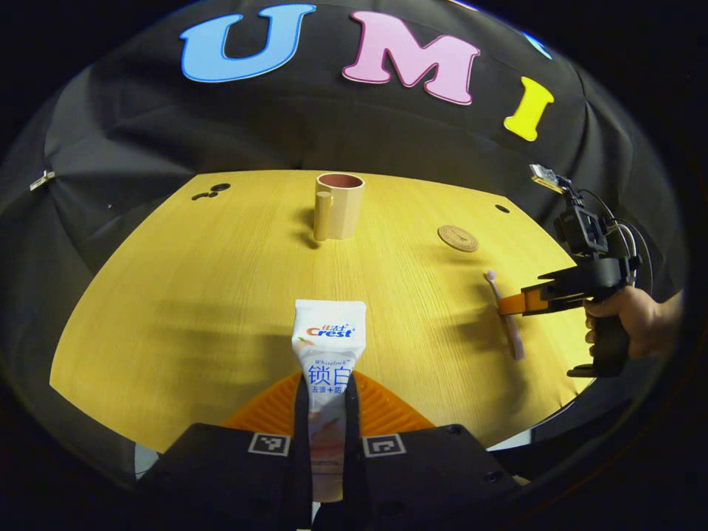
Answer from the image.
Of the toothpaste tube @ (328, 354) and the wooden desktop @ (190, 294), the one in front from the camera's view is the toothpaste tube.
The estimated depth of the toothbrush @ (508, 319) from the camera is 0.307 metres.
Along the camera's viewing axis, the cup @ (339, 206) is 0.342 metres out.
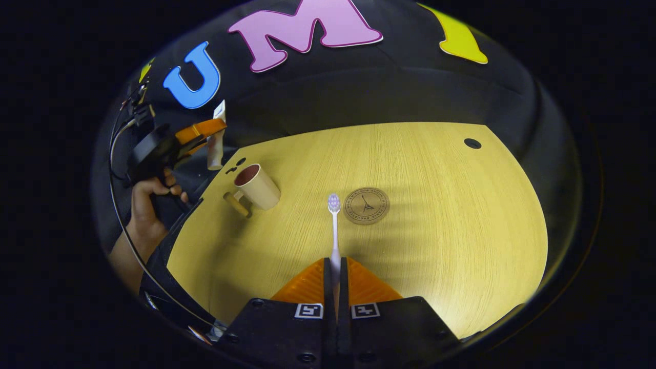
Of the coaster @ (366, 205) and the point at (322, 151), the one in front from the camera's view is the coaster @ (366, 205).
The estimated depth of the cup @ (258, 187) from the camera is 0.349 metres.
Along the camera's viewing axis, the point at (302, 231) is 0.330 metres out.
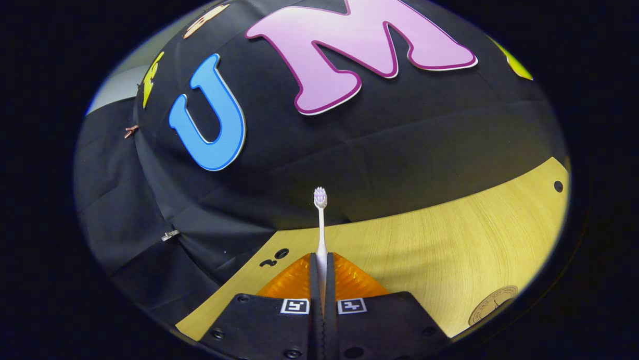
Of the point at (288, 286) and the point at (351, 149), the one in front from the camera's view is the point at (288, 286).
The estimated depth of the point at (344, 289) from the camera is 0.078 metres.
Along the camera's viewing axis, the point at (263, 80) is 0.248 metres out.
